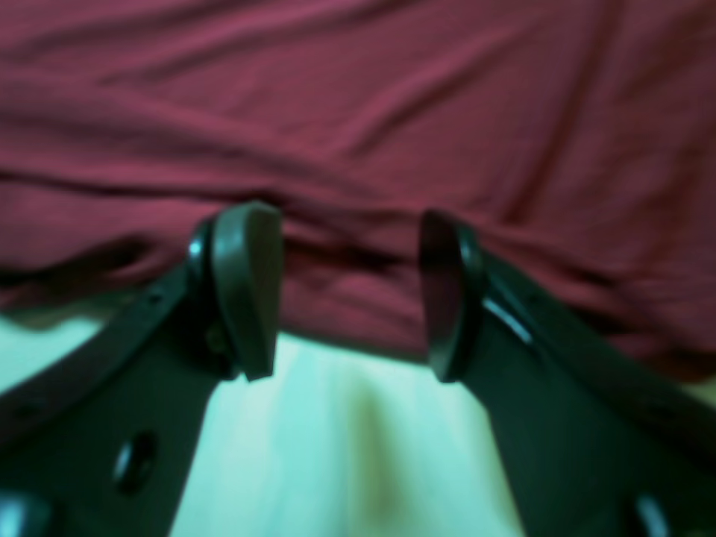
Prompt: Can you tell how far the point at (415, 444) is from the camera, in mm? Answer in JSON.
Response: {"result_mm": 160}

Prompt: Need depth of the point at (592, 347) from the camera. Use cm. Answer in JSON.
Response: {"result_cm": 6.5}

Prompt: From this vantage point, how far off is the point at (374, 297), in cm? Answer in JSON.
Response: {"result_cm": 17.0}

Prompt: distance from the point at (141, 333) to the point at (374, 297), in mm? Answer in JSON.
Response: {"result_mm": 109}

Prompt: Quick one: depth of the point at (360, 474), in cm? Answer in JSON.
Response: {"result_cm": 15.7}

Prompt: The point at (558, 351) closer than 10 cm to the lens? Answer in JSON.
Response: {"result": true}

